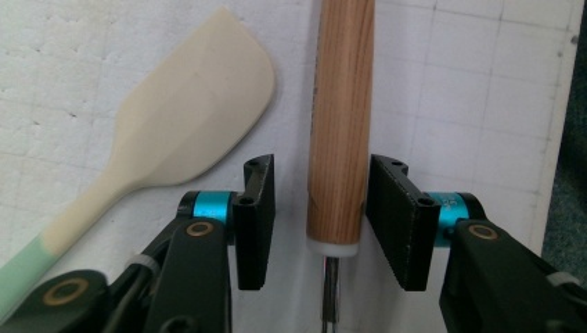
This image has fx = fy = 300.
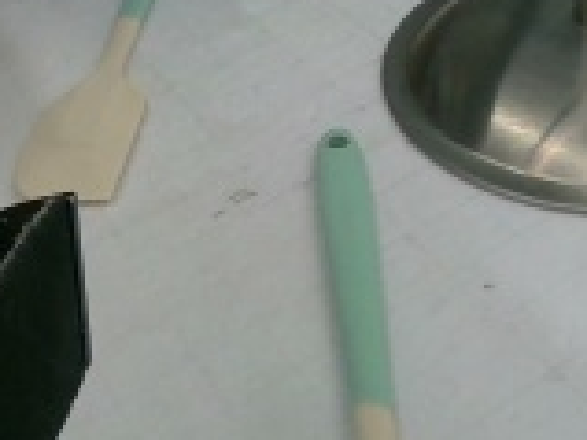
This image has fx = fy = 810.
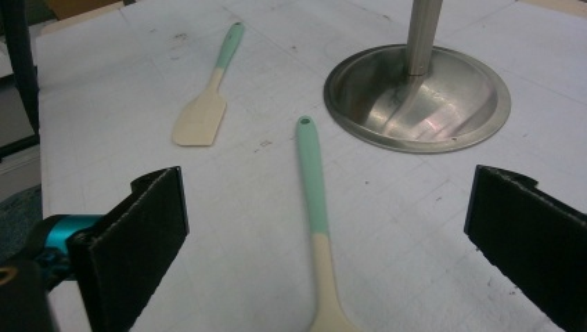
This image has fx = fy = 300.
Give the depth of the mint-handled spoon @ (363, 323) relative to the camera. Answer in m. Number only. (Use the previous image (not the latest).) 0.210
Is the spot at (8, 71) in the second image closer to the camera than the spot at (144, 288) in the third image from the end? no
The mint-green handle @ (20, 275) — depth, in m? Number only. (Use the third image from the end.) 0.113
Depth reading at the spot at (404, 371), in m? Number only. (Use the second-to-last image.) 0.204
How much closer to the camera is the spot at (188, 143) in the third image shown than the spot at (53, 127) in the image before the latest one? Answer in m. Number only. 0.051
